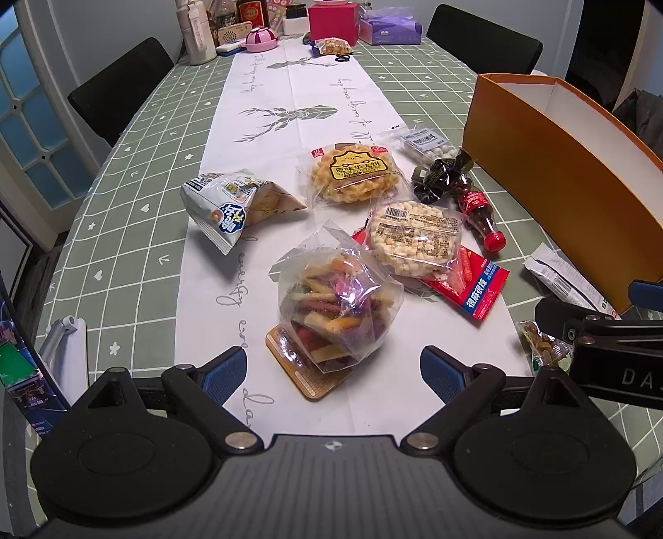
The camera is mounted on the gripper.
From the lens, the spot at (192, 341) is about 9.7 inches away.
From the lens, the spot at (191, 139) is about 16.6 inches away.
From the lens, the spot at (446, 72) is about 21.1 inches away.
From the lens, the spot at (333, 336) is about 7.5 inches away.
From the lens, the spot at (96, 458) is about 1.7 inches away.
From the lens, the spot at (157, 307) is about 10.5 inches away.
